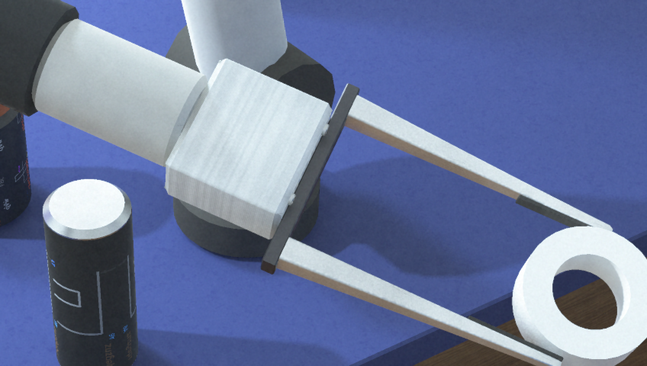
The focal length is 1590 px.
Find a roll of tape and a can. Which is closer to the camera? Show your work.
Roll of tape: pixel (600, 261), depth ≈ 64.4 cm
Can: pixel (91, 274), depth ≈ 95.2 cm
Comparison: 64.4 < 95.2
Closer to the camera: roll of tape
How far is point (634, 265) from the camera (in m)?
0.64
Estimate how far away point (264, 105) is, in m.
0.64
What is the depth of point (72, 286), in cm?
96.1
